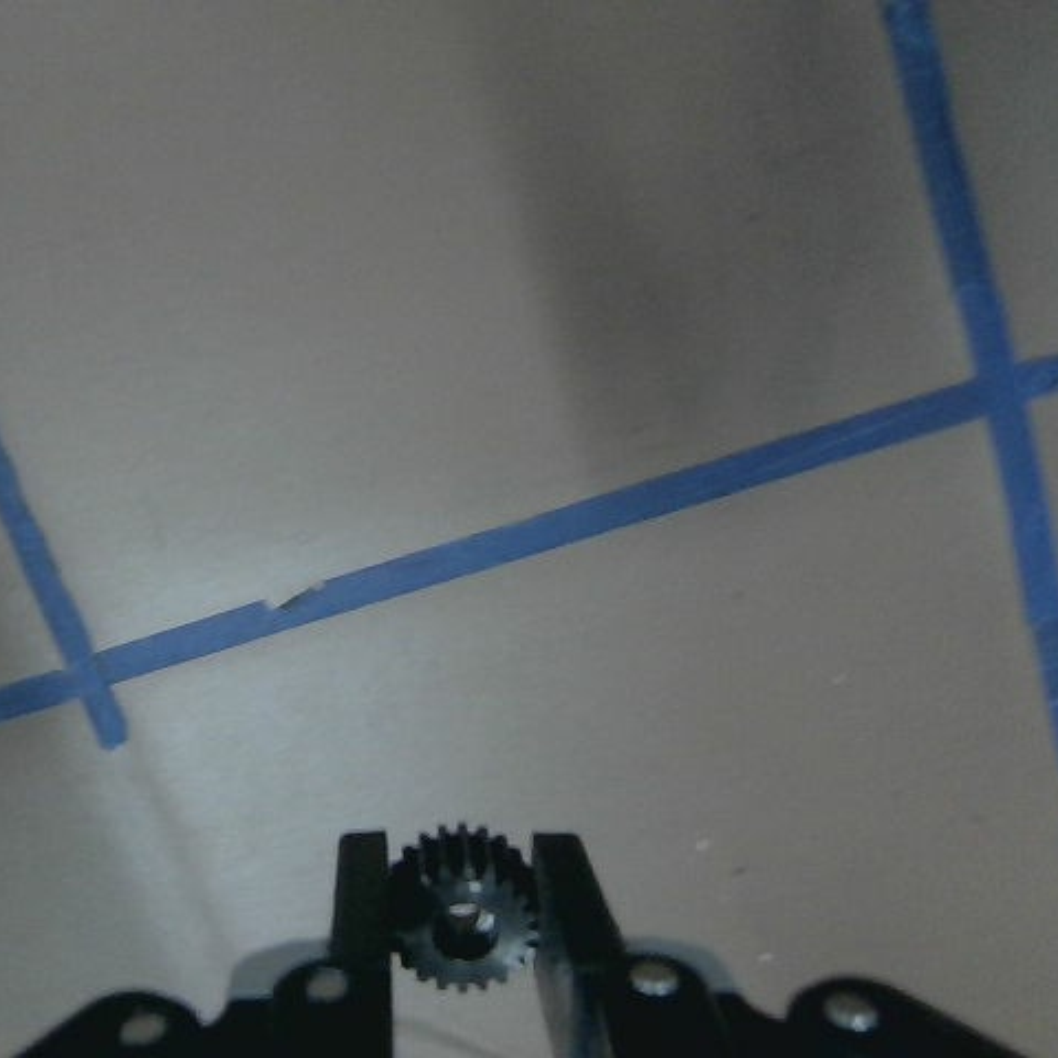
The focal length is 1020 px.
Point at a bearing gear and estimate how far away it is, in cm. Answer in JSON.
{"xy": [459, 887], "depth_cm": 14.5}
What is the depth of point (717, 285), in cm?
24.6
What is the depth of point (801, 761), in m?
0.274
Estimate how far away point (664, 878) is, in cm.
28.5
